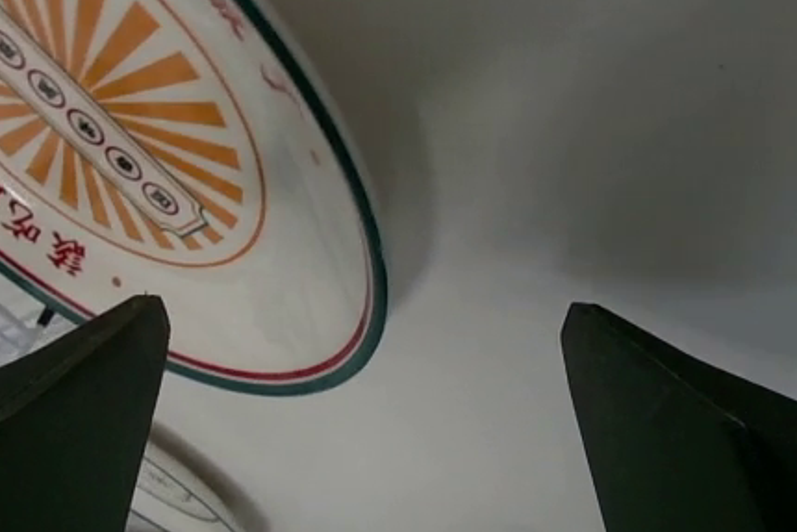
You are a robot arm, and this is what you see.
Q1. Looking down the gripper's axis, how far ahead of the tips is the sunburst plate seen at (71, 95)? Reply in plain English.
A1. About 0.072 metres along the axis.

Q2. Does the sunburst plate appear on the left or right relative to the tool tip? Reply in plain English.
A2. Left, judging by the image.

